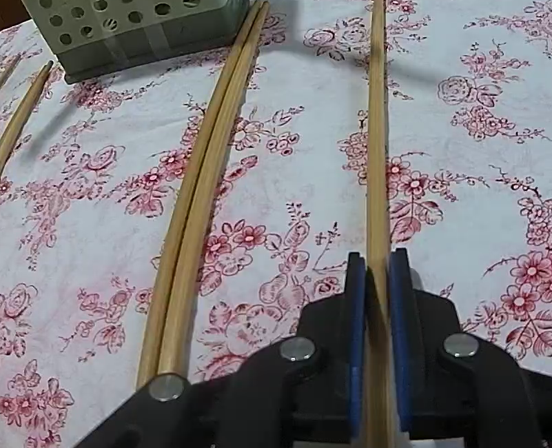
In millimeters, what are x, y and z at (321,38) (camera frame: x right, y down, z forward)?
(21, -96, 206)

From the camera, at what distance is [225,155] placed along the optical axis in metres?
0.17

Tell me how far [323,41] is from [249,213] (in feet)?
0.35

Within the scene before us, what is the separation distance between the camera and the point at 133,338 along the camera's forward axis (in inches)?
5.47

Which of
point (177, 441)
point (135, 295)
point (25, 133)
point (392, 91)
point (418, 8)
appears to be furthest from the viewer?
point (25, 133)

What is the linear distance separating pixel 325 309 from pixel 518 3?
0.22 meters

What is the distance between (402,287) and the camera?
9.8 centimetres

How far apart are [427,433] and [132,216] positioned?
139mm

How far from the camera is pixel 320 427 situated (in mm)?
68

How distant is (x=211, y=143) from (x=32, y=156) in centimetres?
12.2

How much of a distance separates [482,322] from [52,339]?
0.15m

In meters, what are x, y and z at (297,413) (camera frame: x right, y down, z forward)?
(0.002, 0.034, 0.070)

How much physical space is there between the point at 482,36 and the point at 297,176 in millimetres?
124

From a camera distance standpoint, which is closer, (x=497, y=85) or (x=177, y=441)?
(x=177, y=441)

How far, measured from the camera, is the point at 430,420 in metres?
0.07

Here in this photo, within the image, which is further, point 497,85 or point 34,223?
point 34,223

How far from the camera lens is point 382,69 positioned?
7.05 inches

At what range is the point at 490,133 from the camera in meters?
0.15

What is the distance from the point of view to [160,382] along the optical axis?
0.07m

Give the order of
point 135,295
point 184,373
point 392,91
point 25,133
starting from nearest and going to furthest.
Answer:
1. point 184,373
2. point 135,295
3. point 392,91
4. point 25,133

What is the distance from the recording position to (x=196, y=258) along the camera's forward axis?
14.8cm

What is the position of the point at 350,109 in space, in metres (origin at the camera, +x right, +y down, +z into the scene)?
(0.031, -0.048, 0.173)

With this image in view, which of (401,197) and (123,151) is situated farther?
(123,151)
